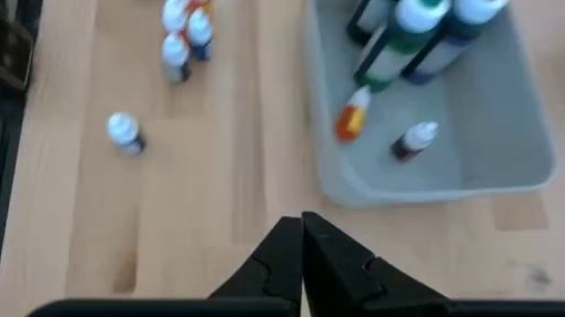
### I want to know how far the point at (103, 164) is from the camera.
~263mm

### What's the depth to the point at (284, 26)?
~324mm

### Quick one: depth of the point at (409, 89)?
~323mm

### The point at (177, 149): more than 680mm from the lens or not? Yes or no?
No

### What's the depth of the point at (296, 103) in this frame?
~304mm

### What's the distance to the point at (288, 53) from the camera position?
~317mm

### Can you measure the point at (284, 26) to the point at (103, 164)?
~194mm

